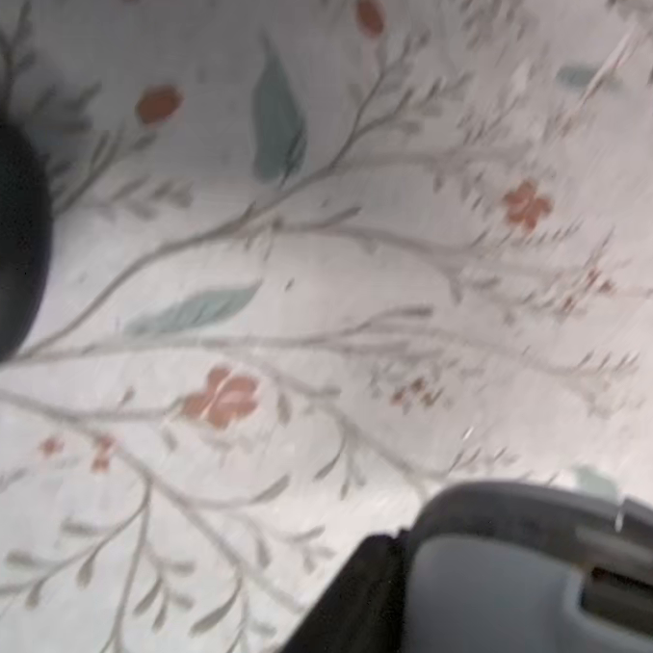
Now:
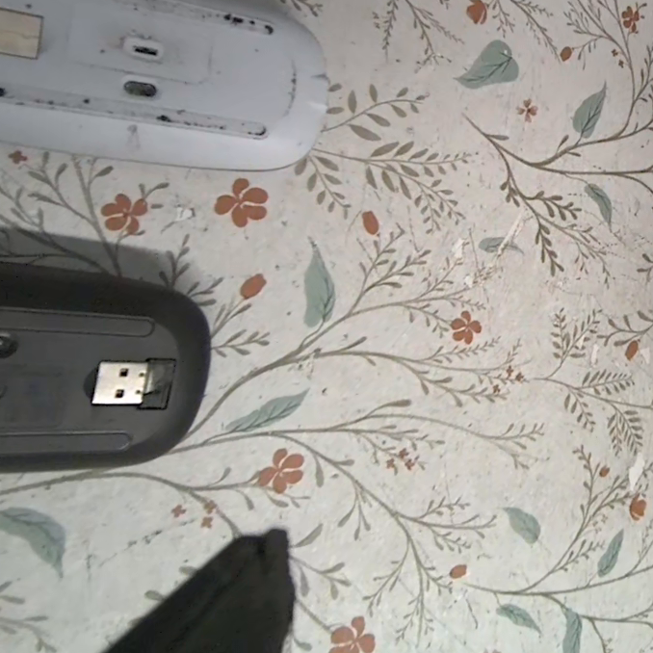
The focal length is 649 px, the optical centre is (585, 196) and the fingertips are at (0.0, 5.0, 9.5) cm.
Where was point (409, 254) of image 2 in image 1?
[437, 79]
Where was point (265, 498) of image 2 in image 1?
[196, 434]
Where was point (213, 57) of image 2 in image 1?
out of view
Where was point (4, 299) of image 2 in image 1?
out of view
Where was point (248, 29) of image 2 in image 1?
out of view
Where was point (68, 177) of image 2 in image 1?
out of view
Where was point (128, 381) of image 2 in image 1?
out of view
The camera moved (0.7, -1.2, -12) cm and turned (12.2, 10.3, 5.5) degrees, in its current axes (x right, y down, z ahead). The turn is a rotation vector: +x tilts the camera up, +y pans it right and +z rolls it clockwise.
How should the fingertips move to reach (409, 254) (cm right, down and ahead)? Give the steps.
Match in image 1: (437, 79)
Lens distortion: small
With the camera's turn undone = (437, 79) rotated by (-12.2, -10.3, -5.5) degrees = (306, 237)
Parallax in x = 306 - 409 = -103 px
Pixels from centre = 306 - 585 = -279 px
Depth = (focal length · move right - pixels from centre · move ahead) / parallax = (649 · 0.7 - (-279) · (-12)) / (-103) = (454.3 - 3348) / (-103) = -2893.7 / (-103) = 28.1 cm
Right of the camera = (x - centre x) · depth / focal length = (409 - 585) · 28.1 / 649 = -7.6 cm
Down from the camera = (y - centre y) · depth / focal length = (254 - 196) · 28.1 / 649 = 2.5 cm
Offset = (right, down, depth) - fingertips = (-7.6, 2.5, 28.1) - (0.0, 5.0, 9.5) = (-7.6, -2.5, 18.6) cm
Between the fingers? no
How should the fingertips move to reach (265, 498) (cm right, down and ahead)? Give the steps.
Match in image 1: (196, 434)
Lens distortion: small
With the camera's turn undone = (196, 434) rotated by (-12.2, -10.3, -5.5) degrees = (-11, 715)
Parallax in x = -11 - 265 = -276 px
Pixels from centre = -11 - 585 = -596 px
Depth = (focal length · move right - pixels from centre · move ahead) / parallax = (649 · 0.7 - (-596) · (-12)) / (-276) = (454.3 - 7152) / (-276) = -6697.7 / (-276) = 24.3 cm
Right of the camera ≈ -12.0 cm
Down from the camera ≈ 10.6 cm
Offset = (right, down, depth) - fingertips = (-12.0, 10.6, 24.3) - (0.0, 5.0, 9.5) = (-12.0, 5.6, 14.8) cm
Between the fingers? no
